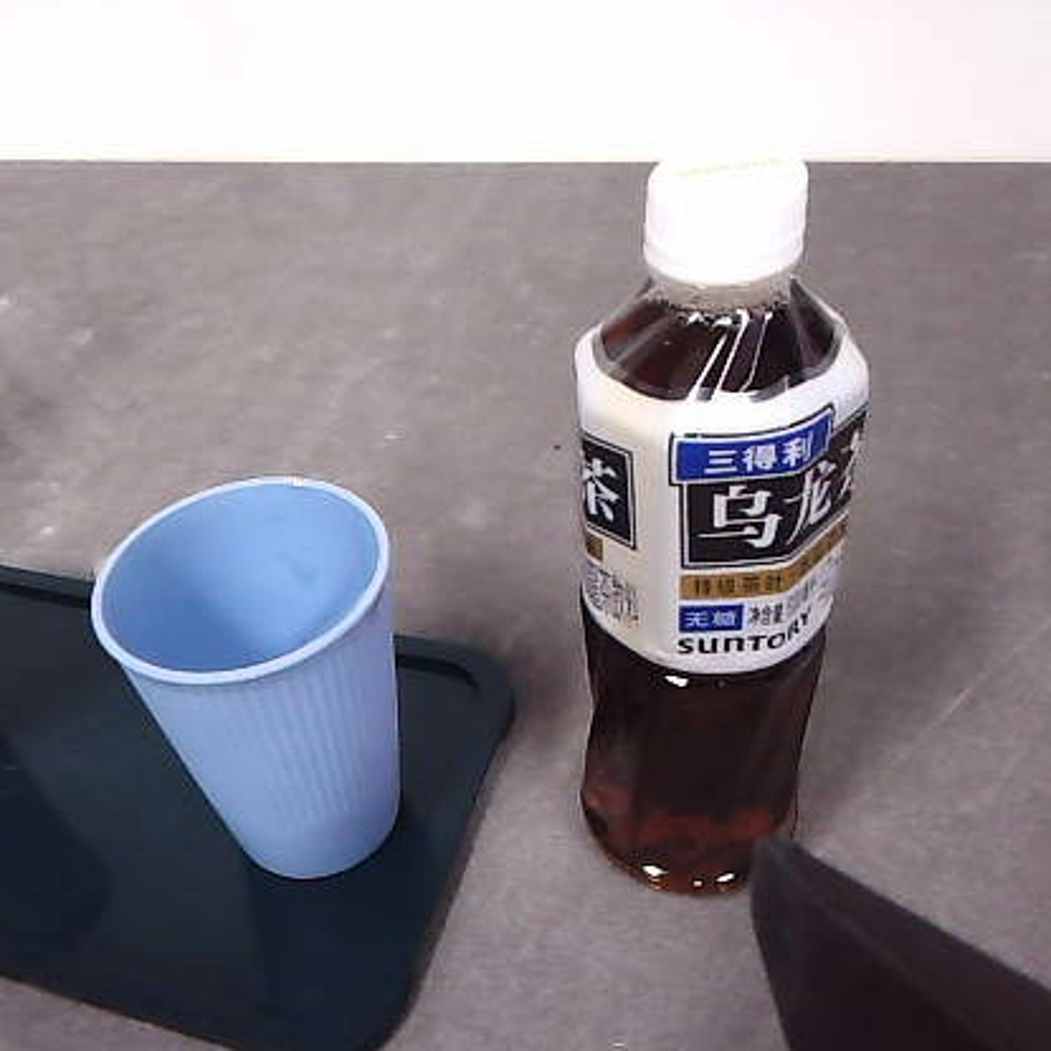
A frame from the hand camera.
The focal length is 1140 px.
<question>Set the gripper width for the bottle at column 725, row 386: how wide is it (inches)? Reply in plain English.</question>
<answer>The bottle at column 725, row 386 is roughly 2.2in across.</answer>
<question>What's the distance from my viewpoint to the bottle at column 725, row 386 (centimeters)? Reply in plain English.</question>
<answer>The bottle at column 725, row 386 has a depth from the camera of 22.8cm.</answer>
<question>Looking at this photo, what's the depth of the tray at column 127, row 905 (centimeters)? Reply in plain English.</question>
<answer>In camera coordinates, the tray at column 127, row 905 has a depth of 36.4cm.</answer>
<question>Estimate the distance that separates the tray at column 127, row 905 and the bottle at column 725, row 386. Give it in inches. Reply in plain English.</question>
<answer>In the real scene, the tray at column 127, row 905 and the bottle at column 725, row 386 are separated by 9.6in, point to point.</answer>
